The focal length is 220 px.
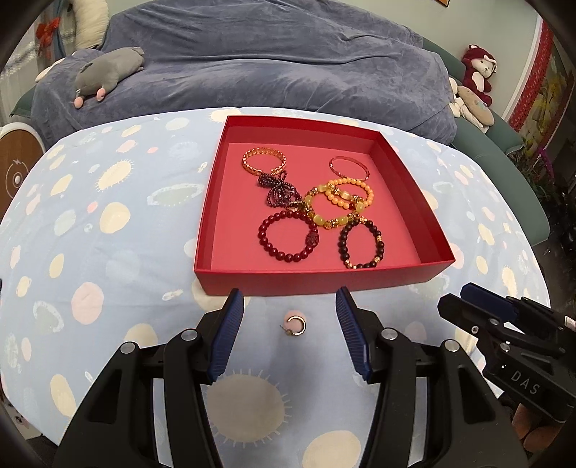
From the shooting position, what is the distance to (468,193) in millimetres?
361

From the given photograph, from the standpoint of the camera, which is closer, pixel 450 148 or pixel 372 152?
pixel 372 152

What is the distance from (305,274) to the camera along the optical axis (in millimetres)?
153

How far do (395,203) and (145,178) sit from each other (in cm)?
34.5

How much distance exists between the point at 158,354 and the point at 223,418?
0.350 feet

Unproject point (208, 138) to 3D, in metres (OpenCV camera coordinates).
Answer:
(-0.128, -0.153, 0.315)

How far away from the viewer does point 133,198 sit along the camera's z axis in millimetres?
225

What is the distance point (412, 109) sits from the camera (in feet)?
2.70

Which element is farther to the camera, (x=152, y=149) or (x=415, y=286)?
(x=152, y=149)

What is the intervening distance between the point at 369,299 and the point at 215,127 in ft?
1.15

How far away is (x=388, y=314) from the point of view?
7.53 inches

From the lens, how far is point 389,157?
0.29 m

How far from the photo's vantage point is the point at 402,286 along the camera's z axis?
21.1cm

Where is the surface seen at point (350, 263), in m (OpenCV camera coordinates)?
(0.062, 0.030, 0.214)

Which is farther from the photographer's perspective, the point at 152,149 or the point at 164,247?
the point at 152,149

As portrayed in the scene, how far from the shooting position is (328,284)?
174mm

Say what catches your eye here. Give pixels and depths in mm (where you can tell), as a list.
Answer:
- small gold hoop earring [295,326]
- red tray [313,279]: 163 mm
- spotted cloth [108,223]: 199 mm

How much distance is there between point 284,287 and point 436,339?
175mm
